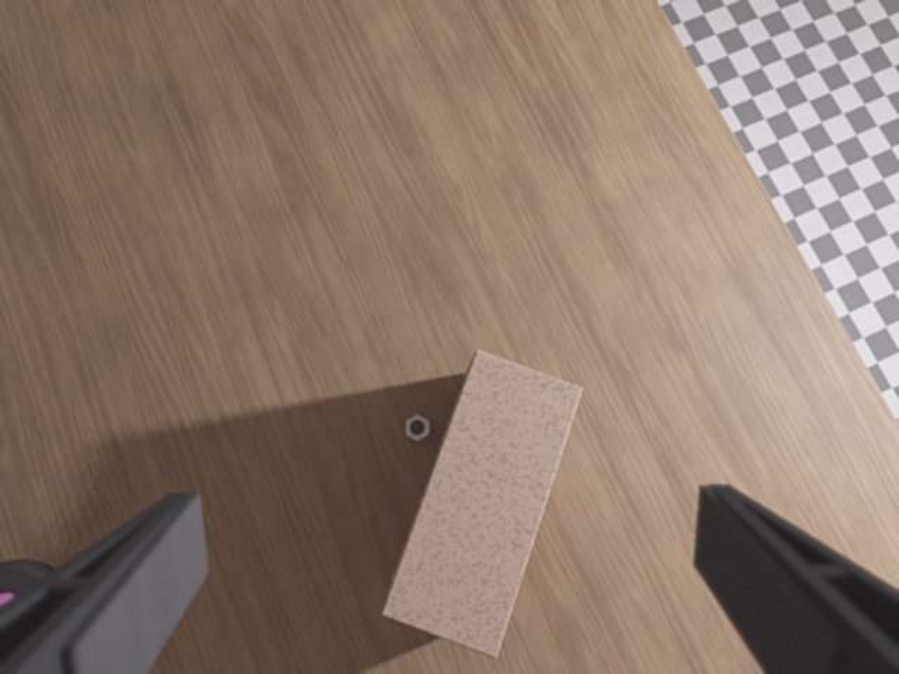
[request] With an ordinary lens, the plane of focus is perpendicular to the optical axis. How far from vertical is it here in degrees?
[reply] 78
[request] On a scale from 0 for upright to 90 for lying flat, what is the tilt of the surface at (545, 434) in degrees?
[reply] 90
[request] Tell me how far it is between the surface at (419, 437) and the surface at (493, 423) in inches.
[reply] 4
